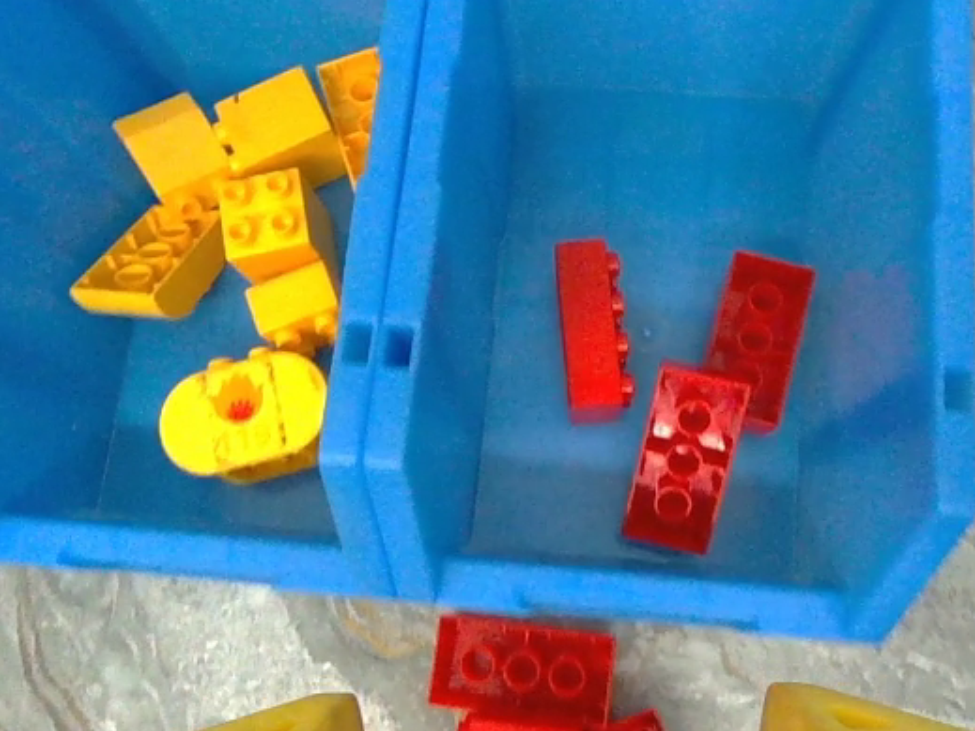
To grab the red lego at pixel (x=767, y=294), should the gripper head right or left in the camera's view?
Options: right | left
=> right
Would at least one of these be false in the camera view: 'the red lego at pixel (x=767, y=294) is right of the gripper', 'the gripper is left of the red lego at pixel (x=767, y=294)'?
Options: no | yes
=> no
